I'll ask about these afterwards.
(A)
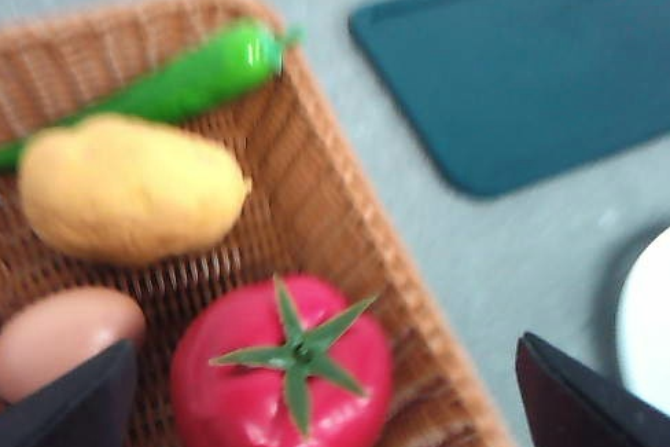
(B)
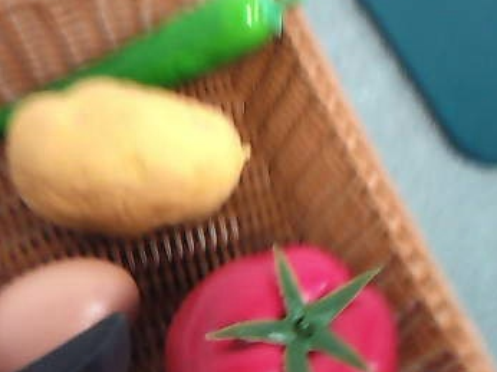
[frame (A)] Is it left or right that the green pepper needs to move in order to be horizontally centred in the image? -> right
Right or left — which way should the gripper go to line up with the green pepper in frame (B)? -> left
